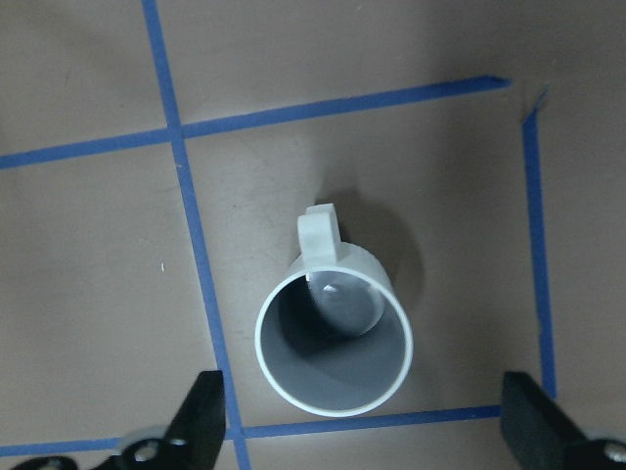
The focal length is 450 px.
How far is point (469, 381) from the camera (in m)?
0.33
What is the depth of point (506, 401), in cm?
14.2
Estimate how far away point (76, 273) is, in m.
0.33
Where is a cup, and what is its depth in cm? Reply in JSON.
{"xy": [334, 338], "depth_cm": 32.4}
